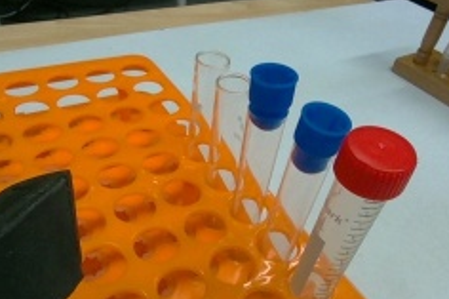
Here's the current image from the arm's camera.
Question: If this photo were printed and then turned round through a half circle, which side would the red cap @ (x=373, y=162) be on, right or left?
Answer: left

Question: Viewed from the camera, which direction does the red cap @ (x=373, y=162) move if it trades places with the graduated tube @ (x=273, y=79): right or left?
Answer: left

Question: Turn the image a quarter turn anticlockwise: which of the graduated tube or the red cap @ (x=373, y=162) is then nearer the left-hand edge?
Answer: the graduated tube

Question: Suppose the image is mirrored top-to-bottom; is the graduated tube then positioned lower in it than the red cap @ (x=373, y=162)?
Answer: yes

